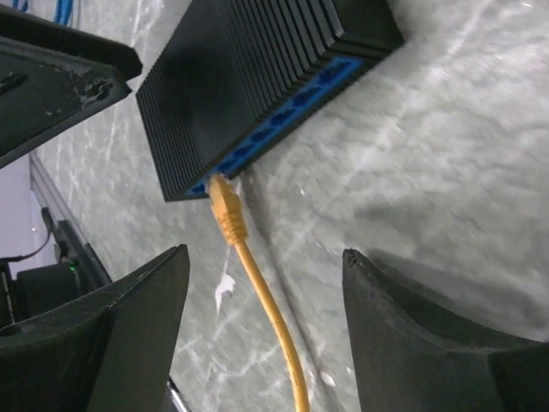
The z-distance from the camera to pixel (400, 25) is 12.8 centimeters.
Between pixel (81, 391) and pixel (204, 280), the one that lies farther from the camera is pixel (204, 280).
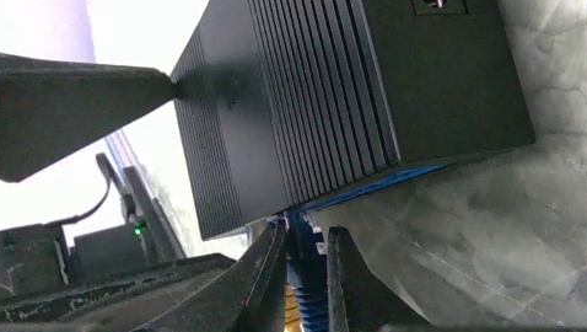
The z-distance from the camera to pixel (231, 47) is 13.9 centimeters.
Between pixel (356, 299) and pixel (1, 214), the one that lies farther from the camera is pixel (1, 214).
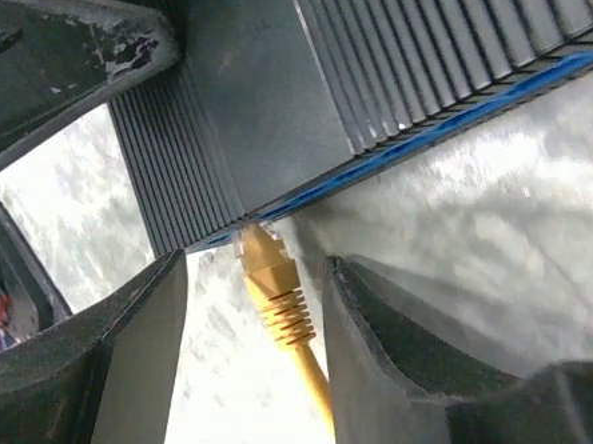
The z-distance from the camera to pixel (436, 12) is 8.5 centimeters.
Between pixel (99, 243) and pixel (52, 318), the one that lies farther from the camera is pixel (52, 318).
